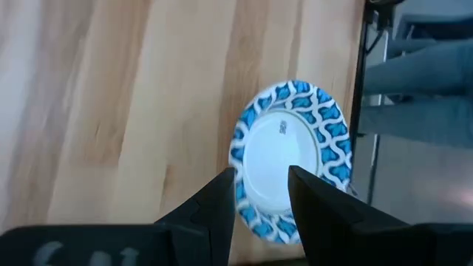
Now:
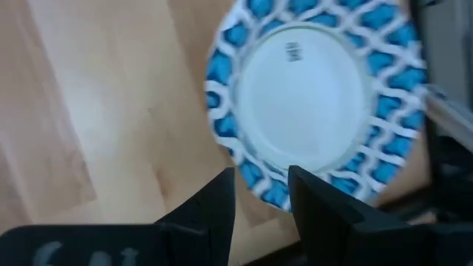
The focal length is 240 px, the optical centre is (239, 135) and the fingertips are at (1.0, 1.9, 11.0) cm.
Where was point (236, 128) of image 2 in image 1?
[243, 157]
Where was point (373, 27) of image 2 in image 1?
[332, 134]
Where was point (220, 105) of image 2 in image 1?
[241, 139]
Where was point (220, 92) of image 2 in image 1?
[244, 131]
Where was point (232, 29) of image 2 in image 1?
[265, 99]
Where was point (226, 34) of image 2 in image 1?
[261, 100]
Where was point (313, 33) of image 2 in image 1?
[298, 121]
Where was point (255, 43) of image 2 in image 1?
[266, 112]
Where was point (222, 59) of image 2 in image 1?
[252, 112]
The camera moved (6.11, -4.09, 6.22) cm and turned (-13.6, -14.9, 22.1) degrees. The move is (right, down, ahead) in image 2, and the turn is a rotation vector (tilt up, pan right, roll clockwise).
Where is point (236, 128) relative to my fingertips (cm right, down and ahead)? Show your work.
Match in image 1: (243, 157)
Lens distortion: small
Corrected for the turn = (243, 157) rotated by (13.6, 14.9, -22.1) degrees = (303, 85)
Parallax in x = 303 - 236 = 67 px
Pixels from centre = 303 - 239 = 64 px
Depth = (focal length · move right - pixels from centre · move ahead) / parallax = (240 · 6.11 - 64 · 6.22) / 67 = (1466.4 - 398.08) / 67 = 1068.32 / 67 = 15.9 cm
Right of the camera = (x - centre x) · depth / focal length = (236 - 239) · 15.9 / 240 = -0.2 cm
Down from the camera = (y - centre y) · depth / focal length = (128 - 135) · 15.9 / 240 = -0.5 cm
Offset = (right, down, depth) - fingertips = (-0.2, -0.5, 15.9) - (1.0, 1.9, 11.0) = (-1.2, -2.4, 4.9) cm
Between the fingers? no
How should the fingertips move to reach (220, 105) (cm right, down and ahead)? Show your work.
Match in image 1: (241, 139)
Lens distortion: small
Corrected for the turn = (241, 139) rotated by (13.6, 14.9, -22.1) degrees = (295, 68)
Parallax in x = 295 - 220 = 75 px
Pixels from centre = 295 - 239 = 56 px
Depth = (focal length · move right - pixels from centre · move ahead) / parallax = (240 · 6.11 - 56 · 6.22) / 75 = (1466.4 - 348.32) / 75 = 1118.08 / 75 = 14.9 cm
Right of the camera = (x - centre x) · depth / focal length = (220 - 239) · 14.9 / 240 = -1.2 cm
Down from the camera = (y - centre y) · depth / focal length = (105 - 135) · 14.9 / 240 = -1.9 cm
Offset = (right, down, depth) - fingertips = (-1.2, -1.9, 14.9) - (1.0, 1.9, 11.0) = (-2.2, -3.8, 3.9) cm
Between the fingers? no
